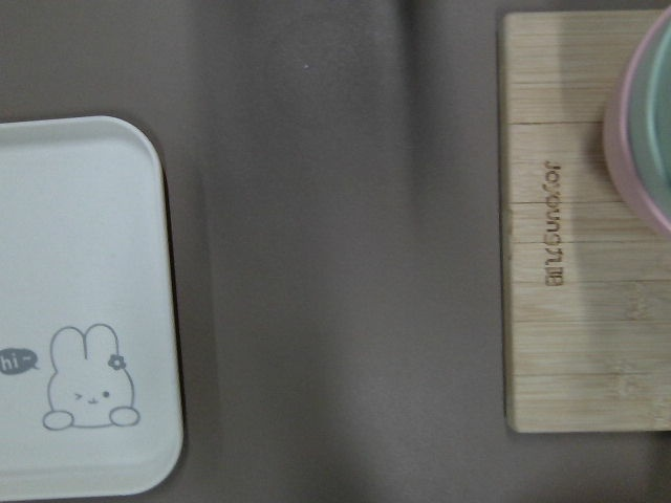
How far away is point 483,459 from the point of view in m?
0.289

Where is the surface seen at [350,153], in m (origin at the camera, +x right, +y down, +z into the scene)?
(0.008, -0.057, 0.288)

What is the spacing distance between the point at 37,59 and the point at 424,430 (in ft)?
1.064

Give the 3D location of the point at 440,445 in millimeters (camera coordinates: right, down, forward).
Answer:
(62, 117, 290)

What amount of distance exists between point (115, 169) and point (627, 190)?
279mm

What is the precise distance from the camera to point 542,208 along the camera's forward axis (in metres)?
0.273

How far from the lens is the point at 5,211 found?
11.64 inches

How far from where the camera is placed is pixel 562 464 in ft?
0.944

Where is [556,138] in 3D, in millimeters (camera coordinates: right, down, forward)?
(123, -62, 272)

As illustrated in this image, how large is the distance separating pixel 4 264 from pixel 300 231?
18.3 cm

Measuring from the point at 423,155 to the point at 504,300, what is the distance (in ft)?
0.319

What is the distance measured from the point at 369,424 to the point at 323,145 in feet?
0.557

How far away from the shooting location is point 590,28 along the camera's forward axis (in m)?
0.270

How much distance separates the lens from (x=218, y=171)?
291 millimetres

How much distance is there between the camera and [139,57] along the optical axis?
29.1cm

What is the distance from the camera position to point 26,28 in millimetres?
294

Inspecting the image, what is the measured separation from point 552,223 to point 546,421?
0.113 m

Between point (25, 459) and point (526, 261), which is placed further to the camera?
point (25, 459)

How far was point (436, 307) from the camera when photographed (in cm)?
28.8
